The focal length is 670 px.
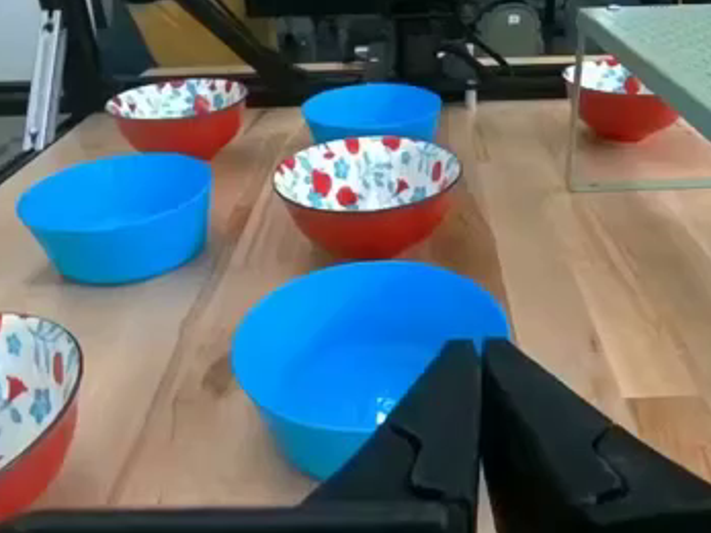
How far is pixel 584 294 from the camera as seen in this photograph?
38.5cm

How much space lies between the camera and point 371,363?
0.331 m

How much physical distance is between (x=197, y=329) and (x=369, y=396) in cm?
12.1

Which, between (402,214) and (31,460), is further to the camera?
(402,214)

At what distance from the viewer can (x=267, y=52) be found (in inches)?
28.07

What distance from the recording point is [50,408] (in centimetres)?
30.0

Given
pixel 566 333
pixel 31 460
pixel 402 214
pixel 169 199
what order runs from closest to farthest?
pixel 31 460 < pixel 566 333 < pixel 402 214 < pixel 169 199

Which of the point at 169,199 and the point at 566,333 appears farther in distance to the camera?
the point at 169,199

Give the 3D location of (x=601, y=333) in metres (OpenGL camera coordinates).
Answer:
(0.135, -0.037, -0.353)

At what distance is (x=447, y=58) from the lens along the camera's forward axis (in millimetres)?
720

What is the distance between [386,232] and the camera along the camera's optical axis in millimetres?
396

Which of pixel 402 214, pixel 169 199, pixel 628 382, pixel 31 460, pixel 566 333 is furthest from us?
pixel 169 199

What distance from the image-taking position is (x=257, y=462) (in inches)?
11.69

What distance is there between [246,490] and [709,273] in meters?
0.301

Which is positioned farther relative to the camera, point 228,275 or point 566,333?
point 228,275

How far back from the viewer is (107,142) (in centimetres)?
67.1

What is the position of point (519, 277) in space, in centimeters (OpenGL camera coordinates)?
(10.2, -0.7, -40.5)

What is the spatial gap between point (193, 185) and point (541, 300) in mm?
252

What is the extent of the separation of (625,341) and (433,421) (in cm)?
30.4

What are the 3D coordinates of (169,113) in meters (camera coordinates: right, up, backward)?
(-0.173, 0.143, -0.633)

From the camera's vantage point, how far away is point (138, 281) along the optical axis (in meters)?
0.434

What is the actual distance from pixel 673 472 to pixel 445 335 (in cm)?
26.9

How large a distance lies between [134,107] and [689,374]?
1.680 feet
